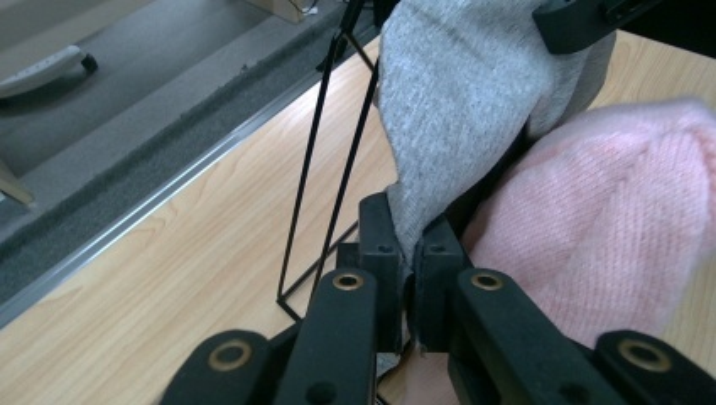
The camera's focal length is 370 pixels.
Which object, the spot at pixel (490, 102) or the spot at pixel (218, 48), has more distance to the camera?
spot at pixel (218, 48)
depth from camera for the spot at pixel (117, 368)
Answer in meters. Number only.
0.264
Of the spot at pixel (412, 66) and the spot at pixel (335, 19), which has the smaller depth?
spot at pixel (412, 66)
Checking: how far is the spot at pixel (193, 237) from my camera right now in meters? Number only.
0.319
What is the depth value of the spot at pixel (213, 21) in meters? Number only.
1.568
